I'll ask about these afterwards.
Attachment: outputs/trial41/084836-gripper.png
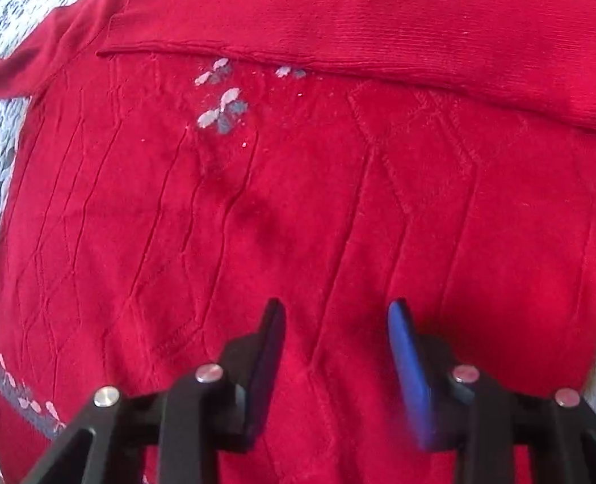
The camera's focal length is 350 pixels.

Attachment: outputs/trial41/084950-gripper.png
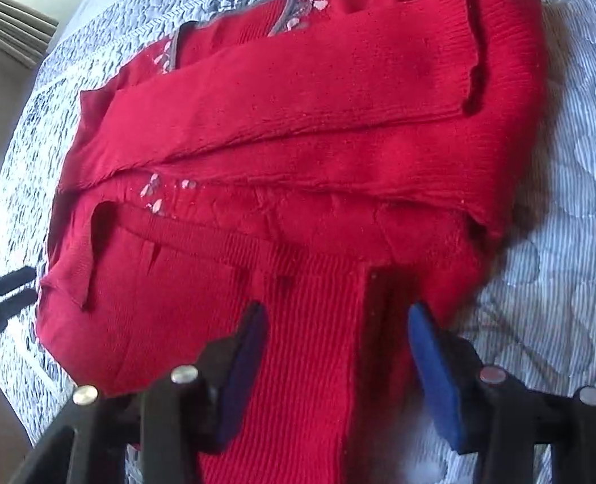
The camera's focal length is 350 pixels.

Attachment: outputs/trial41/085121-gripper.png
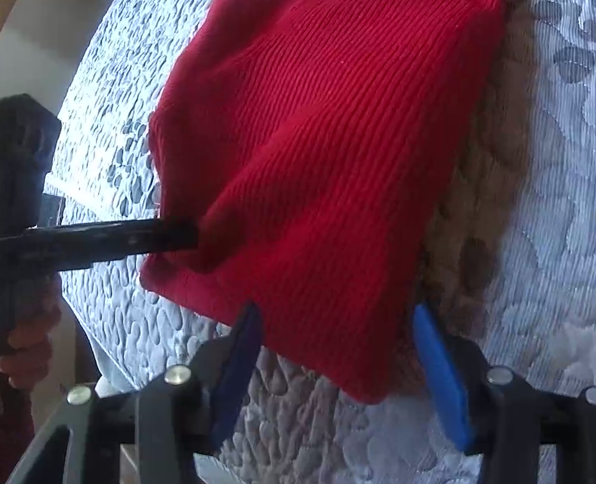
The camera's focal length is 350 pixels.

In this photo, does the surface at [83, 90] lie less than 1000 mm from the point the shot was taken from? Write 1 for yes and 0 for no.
1
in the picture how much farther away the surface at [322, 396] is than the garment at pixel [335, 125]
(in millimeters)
Approx. 40 mm
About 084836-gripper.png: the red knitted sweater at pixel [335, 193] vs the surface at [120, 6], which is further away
The surface at [120, 6]
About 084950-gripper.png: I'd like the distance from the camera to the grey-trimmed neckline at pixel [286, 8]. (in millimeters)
Approx. 239 mm
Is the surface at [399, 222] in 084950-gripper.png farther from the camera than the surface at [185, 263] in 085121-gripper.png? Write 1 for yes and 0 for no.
0
